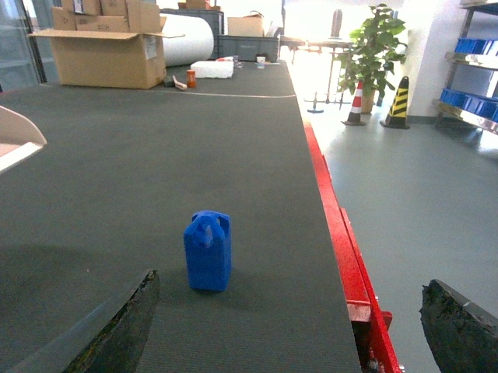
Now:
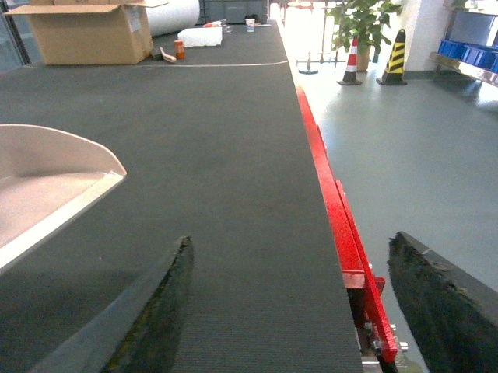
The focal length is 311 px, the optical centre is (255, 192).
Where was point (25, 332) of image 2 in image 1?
out of view
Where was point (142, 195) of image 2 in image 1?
[140, 210]
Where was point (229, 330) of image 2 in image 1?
[220, 358]
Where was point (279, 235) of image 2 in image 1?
[280, 259]
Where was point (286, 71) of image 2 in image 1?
[293, 104]
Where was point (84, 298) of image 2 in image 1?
[64, 313]
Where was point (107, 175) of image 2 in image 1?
moved
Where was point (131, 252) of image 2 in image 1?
[121, 266]
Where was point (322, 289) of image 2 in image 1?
[324, 319]
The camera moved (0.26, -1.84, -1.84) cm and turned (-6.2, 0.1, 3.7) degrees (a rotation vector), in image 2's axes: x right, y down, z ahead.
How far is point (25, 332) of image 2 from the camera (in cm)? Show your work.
Same point in image 1: out of view, so can't triangulate
Estimated depth: about 33.2 cm
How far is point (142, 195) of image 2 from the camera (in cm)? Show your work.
Same point in image 1: (140, 210)
Lens distortion: small
With the camera's turn undone = (140, 210) rotated by (6.2, -0.1, -3.7) degrees = (140, 184)
Disparity in y = 184 - 195 = -11 px
Pixels from centre = 184 - 192 = -8 px
Depth = (focal length * move down - pixels from centre * move ahead) / disparity = (311 * (-1.84) - (-8) * (-1.84)) / (-11) = (-572.24 - 14.72) / (-11) = -586.96 / (-11) = 53.4 cm
